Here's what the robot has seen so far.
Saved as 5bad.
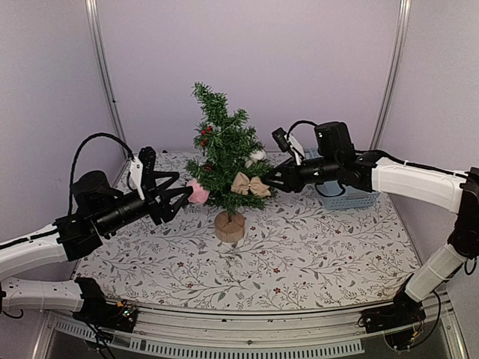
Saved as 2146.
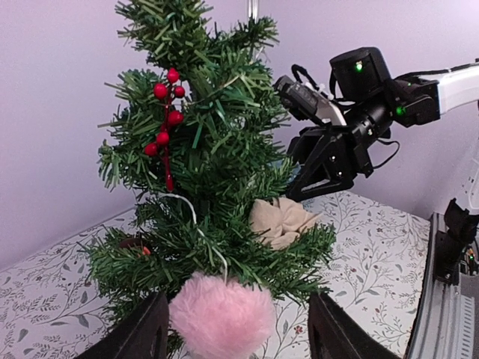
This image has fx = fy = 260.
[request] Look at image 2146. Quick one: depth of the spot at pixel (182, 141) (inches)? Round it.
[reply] 6
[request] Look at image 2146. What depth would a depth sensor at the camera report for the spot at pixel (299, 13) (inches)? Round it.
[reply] 28
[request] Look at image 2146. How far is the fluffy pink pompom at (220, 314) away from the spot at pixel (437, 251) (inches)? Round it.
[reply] 24
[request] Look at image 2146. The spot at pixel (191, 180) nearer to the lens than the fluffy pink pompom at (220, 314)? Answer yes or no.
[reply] no
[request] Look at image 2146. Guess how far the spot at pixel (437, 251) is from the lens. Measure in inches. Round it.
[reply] 19
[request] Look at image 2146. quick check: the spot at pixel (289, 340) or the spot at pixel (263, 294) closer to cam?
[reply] spot at pixel (263, 294)
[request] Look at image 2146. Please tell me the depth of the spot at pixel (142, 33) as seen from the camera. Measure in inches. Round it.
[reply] 6
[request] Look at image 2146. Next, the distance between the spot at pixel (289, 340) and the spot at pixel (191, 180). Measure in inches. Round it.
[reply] 12
